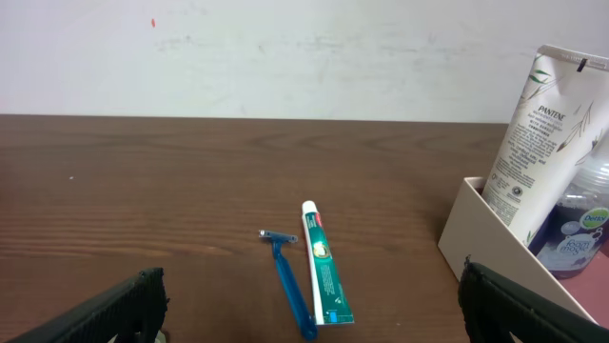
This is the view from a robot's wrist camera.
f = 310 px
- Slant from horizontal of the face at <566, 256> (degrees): 89 degrees
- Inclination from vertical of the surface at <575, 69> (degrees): 9 degrees
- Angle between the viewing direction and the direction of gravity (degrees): 57 degrees
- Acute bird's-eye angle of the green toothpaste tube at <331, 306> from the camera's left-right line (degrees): 81 degrees
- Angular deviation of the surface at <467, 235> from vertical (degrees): 2 degrees
